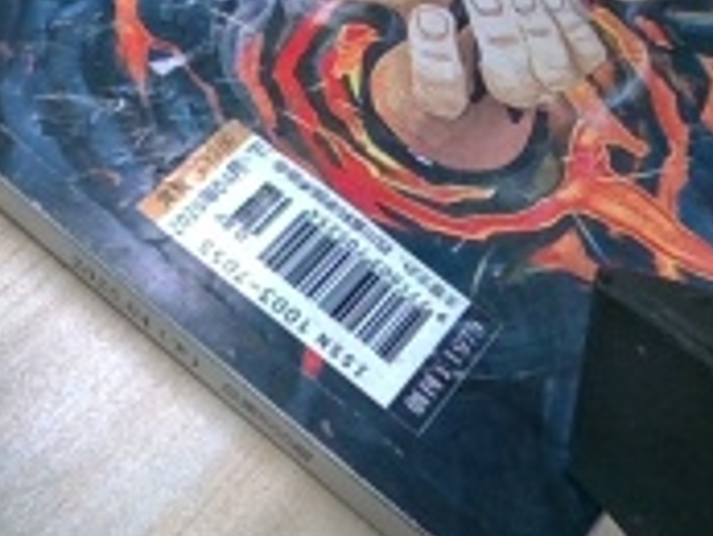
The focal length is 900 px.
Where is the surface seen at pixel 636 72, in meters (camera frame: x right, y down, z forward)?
(0.041, -0.030, 0.145)

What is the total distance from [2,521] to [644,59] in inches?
4.53

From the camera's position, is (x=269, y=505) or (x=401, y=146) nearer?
(x=269, y=505)

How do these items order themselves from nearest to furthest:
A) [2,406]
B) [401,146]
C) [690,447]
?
1. [690,447]
2. [2,406]
3. [401,146]

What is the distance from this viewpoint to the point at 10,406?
0.102m

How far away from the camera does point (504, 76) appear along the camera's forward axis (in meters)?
0.138

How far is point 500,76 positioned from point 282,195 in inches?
1.64

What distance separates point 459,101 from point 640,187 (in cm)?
2.8

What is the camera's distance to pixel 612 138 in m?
0.137

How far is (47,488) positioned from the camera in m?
0.099

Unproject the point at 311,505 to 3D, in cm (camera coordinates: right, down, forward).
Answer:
(-0.6, 2.8, 10.6)

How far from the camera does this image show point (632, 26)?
0.151m

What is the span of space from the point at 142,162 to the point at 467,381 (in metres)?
0.049

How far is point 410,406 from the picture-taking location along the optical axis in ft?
0.351

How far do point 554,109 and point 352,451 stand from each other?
6.3cm

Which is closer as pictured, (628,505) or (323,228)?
(628,505)

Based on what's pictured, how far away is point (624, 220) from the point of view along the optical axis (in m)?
0.130

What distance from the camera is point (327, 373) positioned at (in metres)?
0.106

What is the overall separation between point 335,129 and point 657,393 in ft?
0.192

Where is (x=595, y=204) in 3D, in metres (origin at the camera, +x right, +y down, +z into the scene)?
(0.032, -0.009, 0.130)

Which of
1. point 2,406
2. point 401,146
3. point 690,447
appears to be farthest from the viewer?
point 401,146

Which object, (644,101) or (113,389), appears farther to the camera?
(644,101)

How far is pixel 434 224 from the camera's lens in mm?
121
